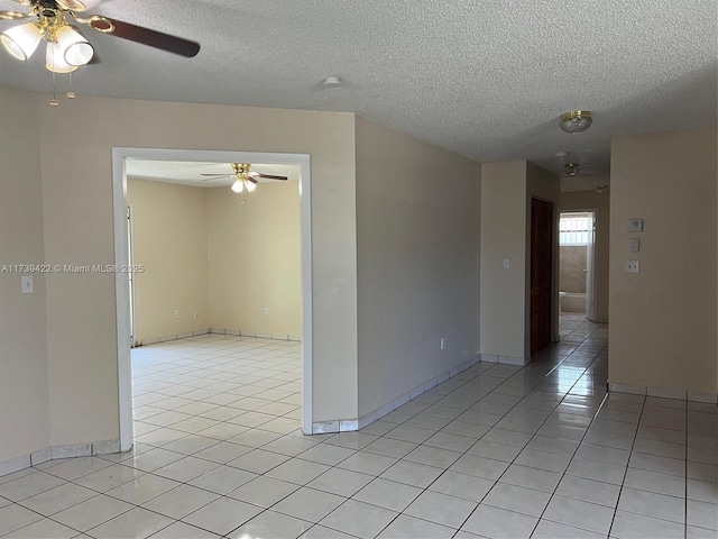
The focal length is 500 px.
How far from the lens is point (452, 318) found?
5.29 meters

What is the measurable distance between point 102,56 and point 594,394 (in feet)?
15.1

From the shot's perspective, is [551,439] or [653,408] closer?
[551,439]

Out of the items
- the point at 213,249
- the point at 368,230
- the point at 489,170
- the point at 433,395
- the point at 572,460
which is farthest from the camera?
the point at 213,249

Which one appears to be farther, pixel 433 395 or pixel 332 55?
pixel 433 395

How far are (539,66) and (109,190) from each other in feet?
8.99

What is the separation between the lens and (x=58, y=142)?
3.19 metres

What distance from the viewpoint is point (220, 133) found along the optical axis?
3.47 metres

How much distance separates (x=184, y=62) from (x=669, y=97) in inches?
120

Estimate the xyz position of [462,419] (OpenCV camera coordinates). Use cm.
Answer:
(82, 118, 397)

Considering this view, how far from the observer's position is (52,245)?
3.19m

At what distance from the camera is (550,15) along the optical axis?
2.15m

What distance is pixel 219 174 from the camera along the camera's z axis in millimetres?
6531

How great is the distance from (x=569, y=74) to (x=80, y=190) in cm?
308

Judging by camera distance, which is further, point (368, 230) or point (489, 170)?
point (489, 170)

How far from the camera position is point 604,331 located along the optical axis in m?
7.95

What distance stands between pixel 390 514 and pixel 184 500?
1109 mm

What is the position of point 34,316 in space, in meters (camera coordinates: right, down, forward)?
(-2.02, 0.29, 3.12)

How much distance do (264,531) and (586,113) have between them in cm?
341

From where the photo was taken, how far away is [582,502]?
8.63 ft

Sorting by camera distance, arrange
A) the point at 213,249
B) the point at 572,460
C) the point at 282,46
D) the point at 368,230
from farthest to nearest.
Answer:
the point at 213,249
the point at 368,230
the point at 572,460
the point at 282,46

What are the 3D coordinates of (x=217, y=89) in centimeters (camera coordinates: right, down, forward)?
(-87, -111, 310)

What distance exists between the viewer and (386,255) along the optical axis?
4.11 metres
